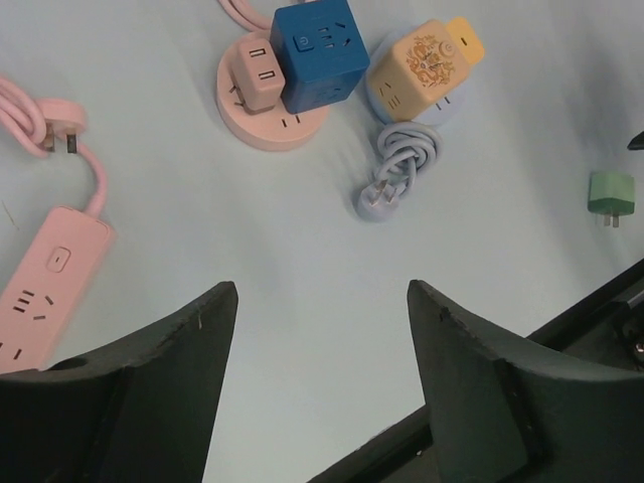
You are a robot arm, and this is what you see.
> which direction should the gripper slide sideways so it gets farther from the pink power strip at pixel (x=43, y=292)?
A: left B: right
B
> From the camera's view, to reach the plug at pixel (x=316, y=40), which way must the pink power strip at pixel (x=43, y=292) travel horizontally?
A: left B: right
B
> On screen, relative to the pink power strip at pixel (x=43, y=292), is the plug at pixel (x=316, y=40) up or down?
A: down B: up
B
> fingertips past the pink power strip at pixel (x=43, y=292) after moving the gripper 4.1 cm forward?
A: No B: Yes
A
